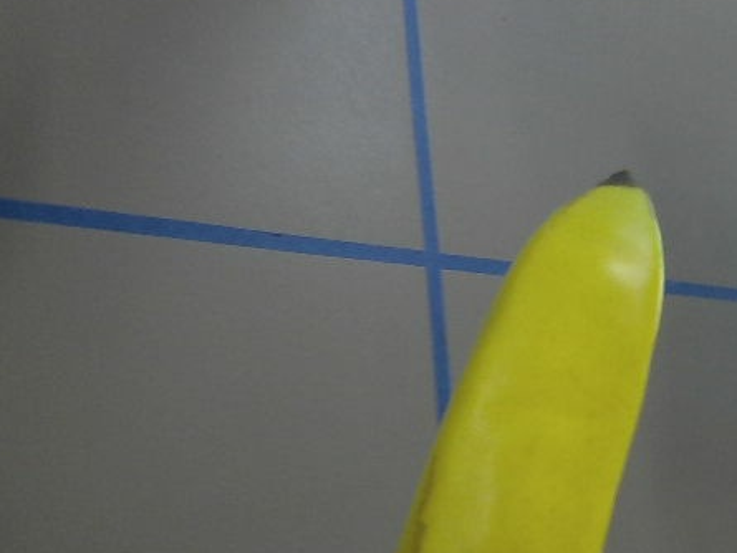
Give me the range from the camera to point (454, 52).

20 inches or so.

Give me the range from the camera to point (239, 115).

17 inches or so.

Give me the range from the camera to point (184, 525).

14 inches or so.

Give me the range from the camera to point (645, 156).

22 inches or so.

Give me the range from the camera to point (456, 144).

19 inches or so.

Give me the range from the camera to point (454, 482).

5 inches or so.

